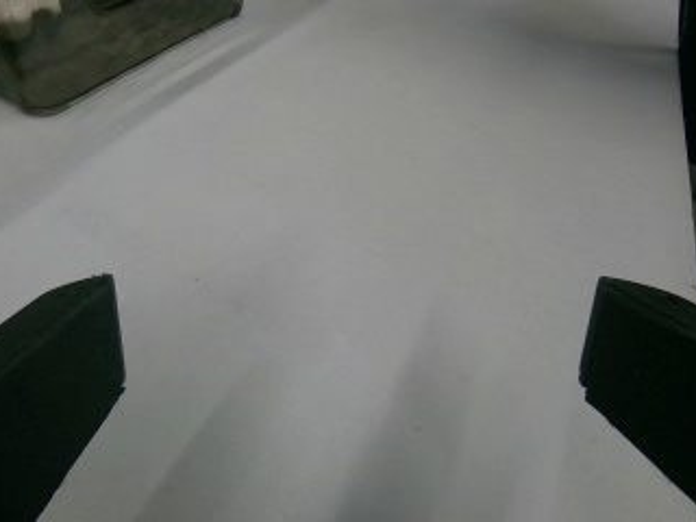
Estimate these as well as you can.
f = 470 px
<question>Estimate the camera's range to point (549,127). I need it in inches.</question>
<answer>10.3in</answer>
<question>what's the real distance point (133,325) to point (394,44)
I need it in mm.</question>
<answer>235mm</answer>
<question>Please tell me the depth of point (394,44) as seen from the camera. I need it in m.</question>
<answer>0.290m</answer>
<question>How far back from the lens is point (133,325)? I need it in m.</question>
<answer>0.135m</answer>
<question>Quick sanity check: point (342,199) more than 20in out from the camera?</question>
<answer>nope</answer>
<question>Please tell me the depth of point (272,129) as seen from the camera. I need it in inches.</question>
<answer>8.3in</answer>
